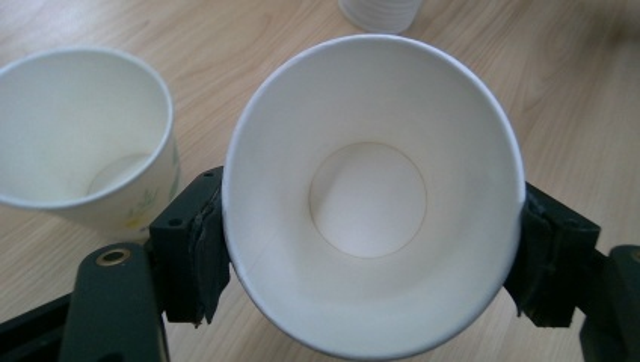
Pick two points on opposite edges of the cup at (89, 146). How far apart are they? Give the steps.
True size ≈ 7.5 cm
Edge pixels: (89, 49), (89, 227)
Apparent size = 227 - 49 = 178 px
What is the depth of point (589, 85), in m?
0.306
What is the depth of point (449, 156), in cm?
10.0
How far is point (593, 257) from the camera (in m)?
0.067
